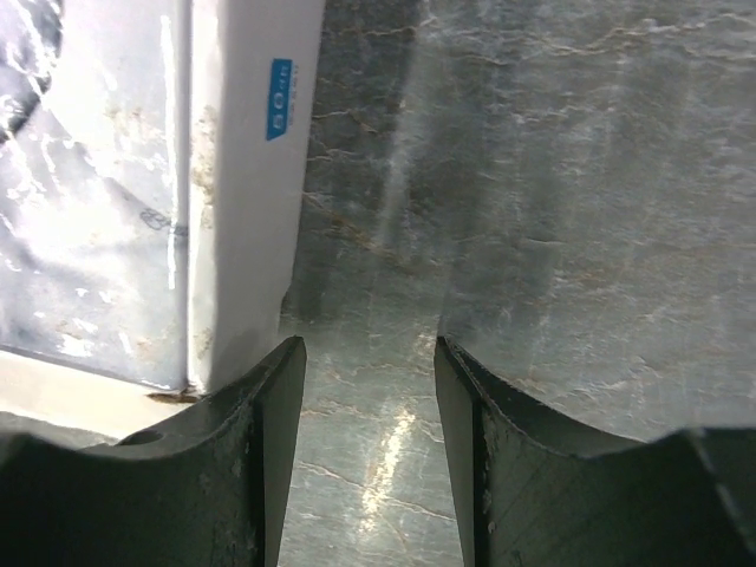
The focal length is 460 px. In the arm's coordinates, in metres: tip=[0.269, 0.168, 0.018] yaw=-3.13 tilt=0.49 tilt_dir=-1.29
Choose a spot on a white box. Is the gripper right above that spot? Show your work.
White box: pixel (109, 294)
Spot straight below the gripper: (373, 337)
Offset right in the image ≈ -0.043 m
Offset up in the image ≈ 0.039 m
Image right, in the arm's axes = (cos(yaw), sin(yaw)) = (cos(-3.13), sin(-3.13)) = (-1.000, -0.012)
Image up, in the arm's axes = (-sin(yaw), cos(yaw)) = (0.012, -1.000)
Move = offset right * image right + offset up * image up = -0.043 * (-1.000, -0.012) + 0.039 * (0.012, -1.000) = (0.043, -0.038) m
Target = tip + move = (0.269, 0.168) + (0.043, -0.038) = (0.312, 0.130) m
Length of the move = sqrt(0.043^2 + (-0.038)^2) = 0.057 m
Lined up (within 0.02 m)? 0.057 >= 0.02, so no
